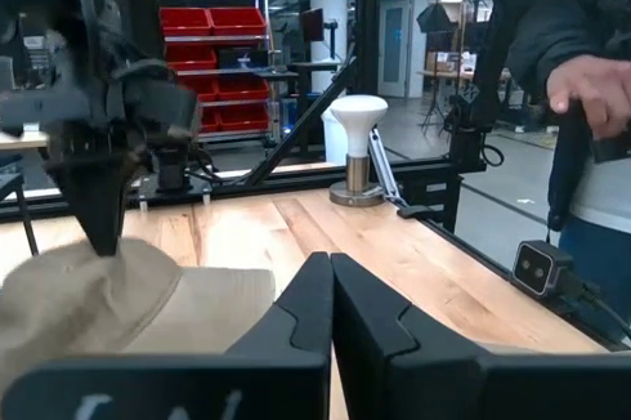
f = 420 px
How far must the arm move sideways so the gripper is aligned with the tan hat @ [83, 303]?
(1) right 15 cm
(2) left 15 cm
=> (2)
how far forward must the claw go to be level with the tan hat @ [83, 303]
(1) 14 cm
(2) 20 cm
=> (1)
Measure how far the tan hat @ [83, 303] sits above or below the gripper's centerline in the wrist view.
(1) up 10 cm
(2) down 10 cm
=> (2)
